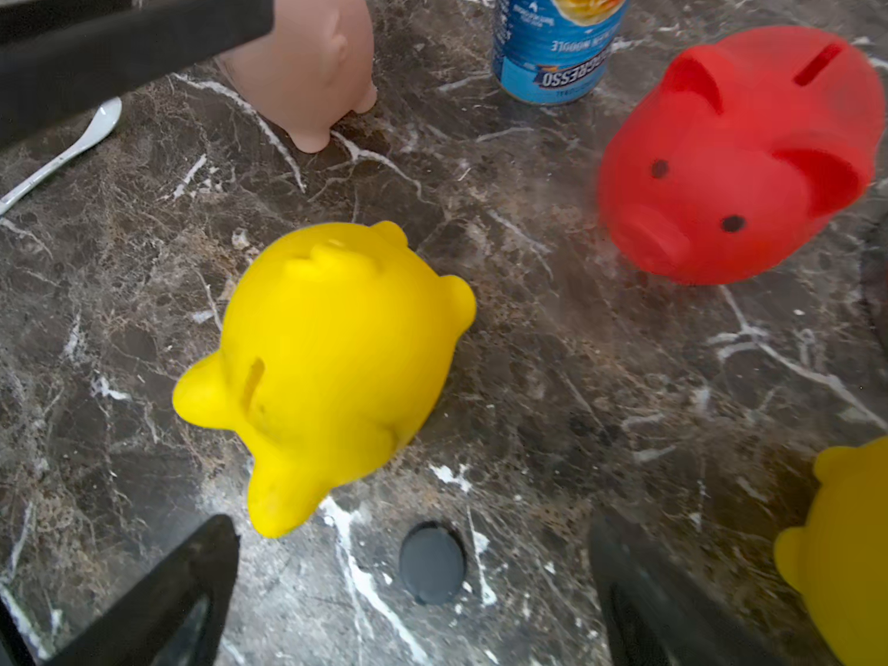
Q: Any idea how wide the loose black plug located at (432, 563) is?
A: About 3.6 centimetres, judging by the image.
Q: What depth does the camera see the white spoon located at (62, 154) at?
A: I'd estimate 31.7 centimetres.
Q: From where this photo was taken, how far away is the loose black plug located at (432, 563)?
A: 20.4 centimetres.
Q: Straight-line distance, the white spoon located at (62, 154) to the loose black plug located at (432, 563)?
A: Roughly 39.3 centimetres in a straight line.
